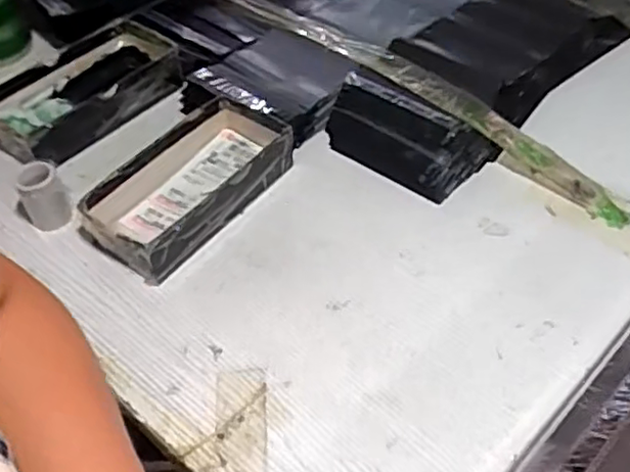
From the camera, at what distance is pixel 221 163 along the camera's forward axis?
2.392ft

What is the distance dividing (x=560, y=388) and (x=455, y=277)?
0.136m

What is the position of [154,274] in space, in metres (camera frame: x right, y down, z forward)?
(-0.152, 0.036, 0.624)

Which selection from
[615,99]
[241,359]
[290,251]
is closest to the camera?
[241,359]

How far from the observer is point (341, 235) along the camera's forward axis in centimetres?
66.7

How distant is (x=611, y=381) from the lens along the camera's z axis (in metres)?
0.469

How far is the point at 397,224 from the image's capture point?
0.672 meters

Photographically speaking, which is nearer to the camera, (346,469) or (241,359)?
(346,469)

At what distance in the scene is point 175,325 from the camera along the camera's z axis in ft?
1.966

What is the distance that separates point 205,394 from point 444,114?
1.316ft

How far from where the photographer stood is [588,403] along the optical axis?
0.462m

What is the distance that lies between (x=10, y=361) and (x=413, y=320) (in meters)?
0.358

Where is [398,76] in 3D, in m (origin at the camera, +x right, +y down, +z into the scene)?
(0.100, -0.193, 0.792)

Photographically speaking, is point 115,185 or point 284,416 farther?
point 115,185

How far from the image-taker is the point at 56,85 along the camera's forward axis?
2.525 ft

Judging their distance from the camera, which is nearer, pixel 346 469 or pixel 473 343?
pixel 346 469

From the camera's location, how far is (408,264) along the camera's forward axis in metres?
0.635

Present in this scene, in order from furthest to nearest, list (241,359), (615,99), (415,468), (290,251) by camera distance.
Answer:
(615,99)
(290,251)
(241,359)
(415,468)

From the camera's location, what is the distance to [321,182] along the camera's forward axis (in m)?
0.725

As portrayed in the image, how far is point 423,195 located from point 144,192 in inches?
11.71

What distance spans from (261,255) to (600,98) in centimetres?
46.6

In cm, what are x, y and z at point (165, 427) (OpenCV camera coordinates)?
(-12.2, 15.6, 53.4)

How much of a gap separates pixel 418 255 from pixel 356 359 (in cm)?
12.8
